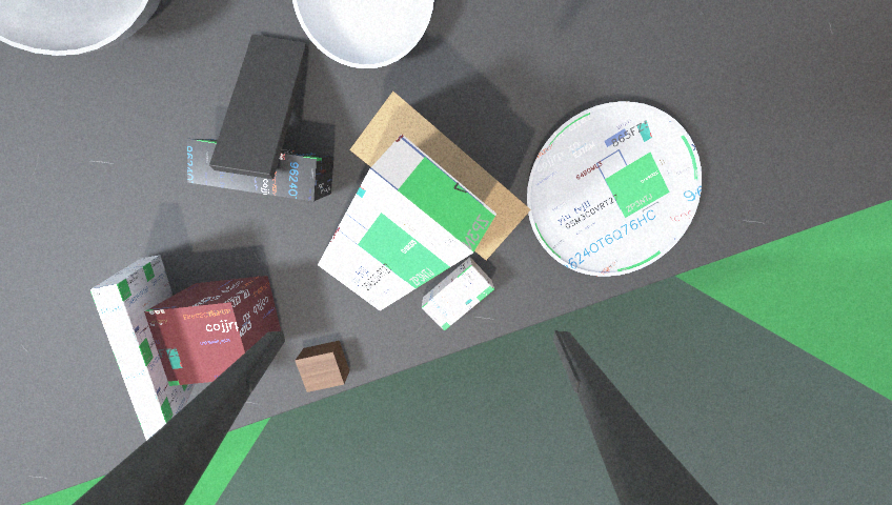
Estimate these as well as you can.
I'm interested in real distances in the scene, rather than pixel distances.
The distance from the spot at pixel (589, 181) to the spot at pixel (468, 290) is 149 mm.
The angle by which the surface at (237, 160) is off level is 31°.
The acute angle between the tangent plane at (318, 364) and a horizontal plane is 0°.
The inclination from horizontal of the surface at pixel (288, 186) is 0°.
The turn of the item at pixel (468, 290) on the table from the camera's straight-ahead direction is 48°.
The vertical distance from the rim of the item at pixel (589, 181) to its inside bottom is 10 mm.
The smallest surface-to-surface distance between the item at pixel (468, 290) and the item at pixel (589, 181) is 58 mm.
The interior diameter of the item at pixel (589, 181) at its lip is 150 mm.
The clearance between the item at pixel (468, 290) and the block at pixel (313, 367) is 99 mm.
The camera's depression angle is 75°.
